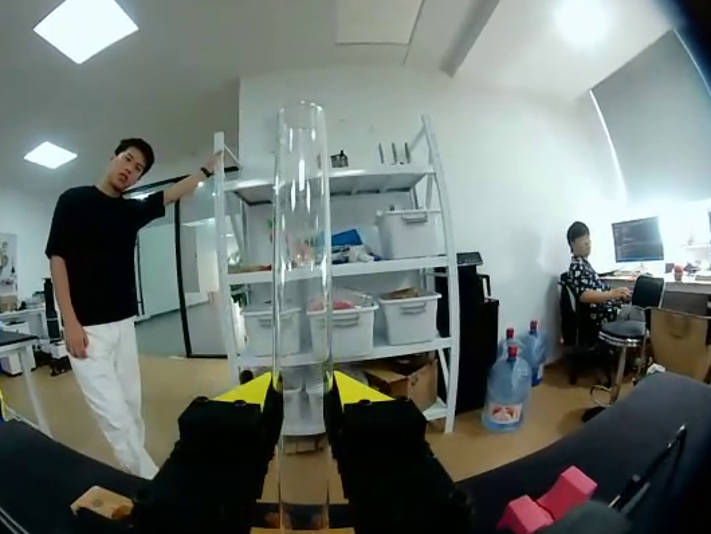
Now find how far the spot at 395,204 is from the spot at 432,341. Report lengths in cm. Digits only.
92.8
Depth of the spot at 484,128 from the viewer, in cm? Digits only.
189.6
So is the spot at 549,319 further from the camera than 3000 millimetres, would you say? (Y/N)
N
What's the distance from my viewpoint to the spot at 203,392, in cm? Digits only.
202.0
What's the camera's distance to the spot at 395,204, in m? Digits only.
1.840
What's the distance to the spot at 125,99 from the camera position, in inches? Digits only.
62.1
